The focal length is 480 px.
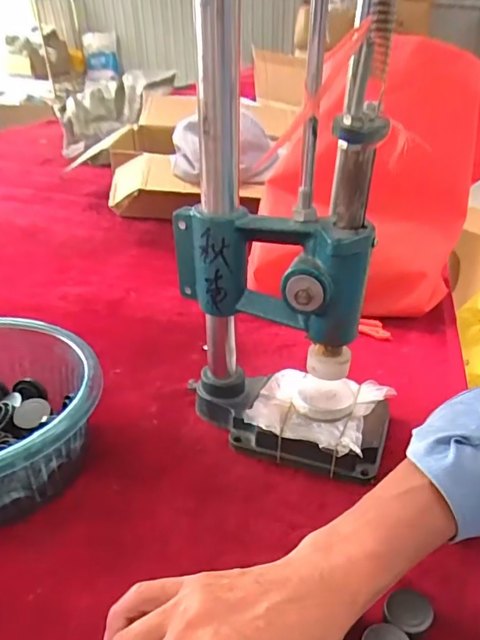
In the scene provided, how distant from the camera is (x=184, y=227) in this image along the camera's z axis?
0.425 m

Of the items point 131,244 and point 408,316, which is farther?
point 131,244

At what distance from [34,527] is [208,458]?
0.515 feet

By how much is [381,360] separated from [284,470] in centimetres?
23.7

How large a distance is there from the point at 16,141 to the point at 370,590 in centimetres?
152.1

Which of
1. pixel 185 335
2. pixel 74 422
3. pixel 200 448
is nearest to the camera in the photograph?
pixel 74 422

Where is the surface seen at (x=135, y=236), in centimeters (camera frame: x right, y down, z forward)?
(-18.3, -13.0, 95.7)

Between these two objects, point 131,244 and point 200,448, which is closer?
point 200,448

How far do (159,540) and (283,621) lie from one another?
171 millimetres

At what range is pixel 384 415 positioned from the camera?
18.00 inches

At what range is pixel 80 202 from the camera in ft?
3.674

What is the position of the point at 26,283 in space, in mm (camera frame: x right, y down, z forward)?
(-303, -35, 758)

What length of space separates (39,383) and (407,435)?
1.231 feet

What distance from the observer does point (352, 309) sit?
390 millimetres

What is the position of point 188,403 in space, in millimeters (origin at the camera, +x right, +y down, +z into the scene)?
(-54, 99, 518)

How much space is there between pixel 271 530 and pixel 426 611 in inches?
5.35

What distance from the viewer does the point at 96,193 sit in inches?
46.18

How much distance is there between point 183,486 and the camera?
1.347 ft

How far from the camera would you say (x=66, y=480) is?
40.2cm

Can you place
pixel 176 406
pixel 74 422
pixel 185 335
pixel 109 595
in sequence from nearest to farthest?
pixel 109 595 < pixel 74 422 < pixel 176 406 < pixel 185 335

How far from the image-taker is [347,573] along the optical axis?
0.795ft

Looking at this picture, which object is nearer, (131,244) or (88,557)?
(88,557)

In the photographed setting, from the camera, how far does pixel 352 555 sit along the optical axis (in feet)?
0.821
